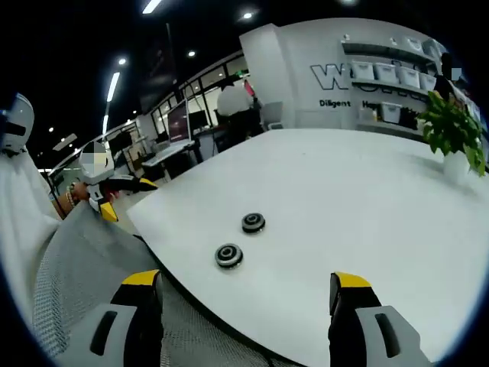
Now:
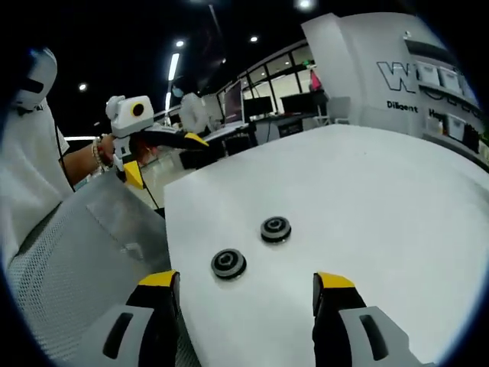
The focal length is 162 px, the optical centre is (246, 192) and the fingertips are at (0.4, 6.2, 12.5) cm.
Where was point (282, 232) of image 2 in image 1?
[258, 223]
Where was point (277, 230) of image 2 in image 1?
[255, 222]
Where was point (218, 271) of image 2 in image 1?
[221, 262]
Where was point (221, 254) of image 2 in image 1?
[222, 248]
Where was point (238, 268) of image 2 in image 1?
[238, 258]
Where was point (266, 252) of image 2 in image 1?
[251, 241]
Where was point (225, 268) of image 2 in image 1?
[227, 259]
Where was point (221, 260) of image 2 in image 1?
[223, 252]
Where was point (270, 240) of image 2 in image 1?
[251, 231]
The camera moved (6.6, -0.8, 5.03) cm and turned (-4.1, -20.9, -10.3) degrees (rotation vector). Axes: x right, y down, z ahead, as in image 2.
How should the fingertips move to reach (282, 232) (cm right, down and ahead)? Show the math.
Match in image 1: (258, 223)
Lens distortion: small
Without the rotation = (258, 223) rotated by (4.1, 20.9, 10.3) degrees = (316, 221)
Disparity in x = 316 − 282 = 34 px
Pixels from centre = 316 − 246 = 70 px
Depth = (focal length × move right − pixels from centre × move ahead) ÷ disparity = (162 × 6.6 − 70 × 5.03) ÷ 34 = (1069.2 − 352.1) ÷ 34 = 717.1 ÷ 34 = 21.1 cm
Right of the camera = (x − centre x) × depth ÷ focal length = (282 − 246) × 21.1 ÷ 162 = 4.7 cm
Down from the camera = (y − centre y) × depth ÷ focal length = (232 − 192) × 21.1 ÷ 162 = 5.2 cm
Offset = (right, down, depth) − fingertips = (4.7, 5.2, 21.1) − (0.4, 6.2, 12.5) = (4.3, -1.0, 8.6) cm
Between the fingers? no
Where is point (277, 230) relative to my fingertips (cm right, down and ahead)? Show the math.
Match in image 1: (255, 222)
Lens distortion: small
Without the rotation = (255, 222) rotated by (4.1, 20.9, 10.3) degrees = (312, 219)
Disparity in x = 312 − 277 = 35 px
Pixels from centre = 312 − 246 = 66 px
Depth = (focal length × move right − pixels from centre × move ahead) ÷ disparity = (162 × 6.6 − 66 × 5.03) ÷ 35 = (1069.2 − 331.98) ÷ 35 = 737.22 ÷ 35 = 21.1 cm
Right of the camera ≈ 4.2 cm
Down from the camera ≈ 5.1 cm
Offset = (right, down, depth) − fingertips = (4.2, 5.1, 21.1) − (0.4, 6.2, 12.5) = (3.8, -1.1, 8.6) cm
Between the fingers? no
